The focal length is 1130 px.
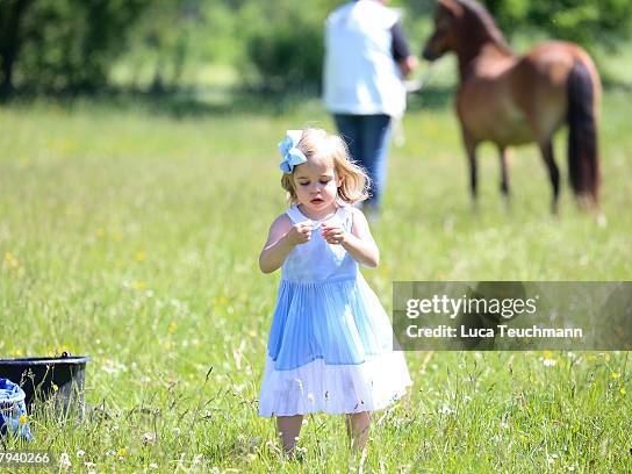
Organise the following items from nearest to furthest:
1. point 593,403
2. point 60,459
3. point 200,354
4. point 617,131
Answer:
point 60,459 < point 593,403 < point 200,354 < point 617,131

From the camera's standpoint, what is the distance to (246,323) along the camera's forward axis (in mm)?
5977

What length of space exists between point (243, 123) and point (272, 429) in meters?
19.9

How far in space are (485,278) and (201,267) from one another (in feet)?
6.09

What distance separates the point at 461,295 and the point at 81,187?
6.98m

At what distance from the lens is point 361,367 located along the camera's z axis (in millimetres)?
3965

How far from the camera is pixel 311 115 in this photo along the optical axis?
2611cm

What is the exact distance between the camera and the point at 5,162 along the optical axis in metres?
16.3

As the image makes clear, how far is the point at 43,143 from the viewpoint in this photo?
19.6 metres

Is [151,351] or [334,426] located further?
[151,351]

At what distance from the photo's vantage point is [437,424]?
4167mm

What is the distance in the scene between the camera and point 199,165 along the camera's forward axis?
53.5ft

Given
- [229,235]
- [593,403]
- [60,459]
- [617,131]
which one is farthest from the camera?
[617,131]

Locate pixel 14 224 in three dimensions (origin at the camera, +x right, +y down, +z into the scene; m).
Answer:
(-2.47, -0.10, 9.34)

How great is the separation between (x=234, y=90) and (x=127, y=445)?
32639 mm

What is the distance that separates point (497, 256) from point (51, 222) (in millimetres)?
3760

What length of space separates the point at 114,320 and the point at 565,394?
2491mm

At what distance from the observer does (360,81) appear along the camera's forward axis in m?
10.0

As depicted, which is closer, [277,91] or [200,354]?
[200,354]

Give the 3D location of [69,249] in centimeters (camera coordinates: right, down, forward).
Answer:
(-172, 8, 792)

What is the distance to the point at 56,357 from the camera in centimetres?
424

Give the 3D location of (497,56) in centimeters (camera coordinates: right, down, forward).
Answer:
(186, -184, 1157)

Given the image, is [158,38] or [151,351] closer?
[151,351]
